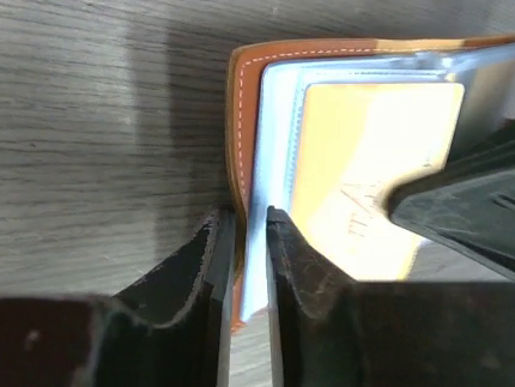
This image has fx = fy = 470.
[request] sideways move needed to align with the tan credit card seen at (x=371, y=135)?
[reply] Just about 41 mm right.
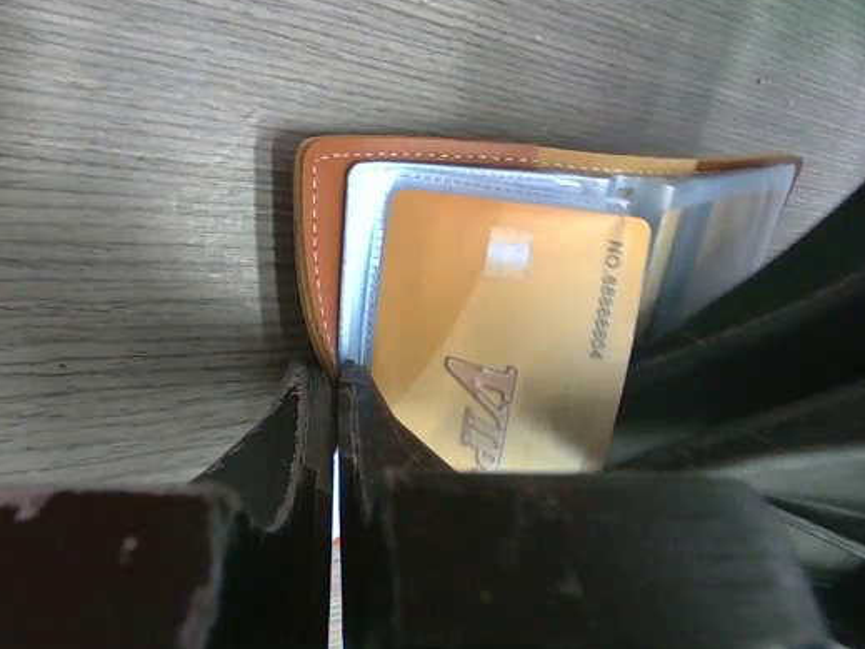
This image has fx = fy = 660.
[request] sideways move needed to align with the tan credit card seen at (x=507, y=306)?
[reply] Just about 38 mm right.
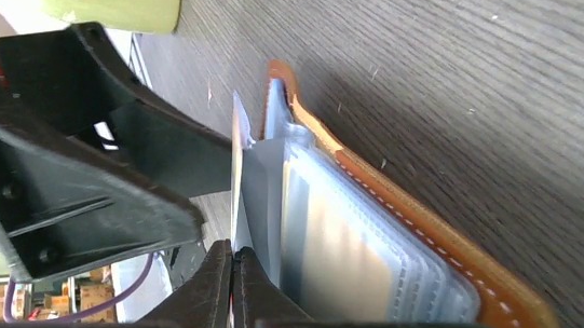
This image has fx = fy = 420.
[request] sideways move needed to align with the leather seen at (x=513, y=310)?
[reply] Just about 60 mm right.
